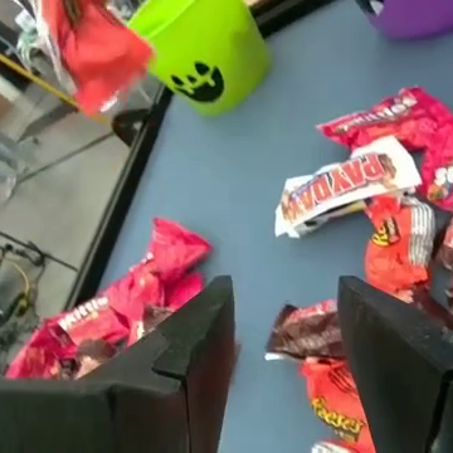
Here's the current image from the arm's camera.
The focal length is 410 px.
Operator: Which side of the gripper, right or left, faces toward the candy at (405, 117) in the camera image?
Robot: Right
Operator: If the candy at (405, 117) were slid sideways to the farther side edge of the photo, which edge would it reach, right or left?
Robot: Left
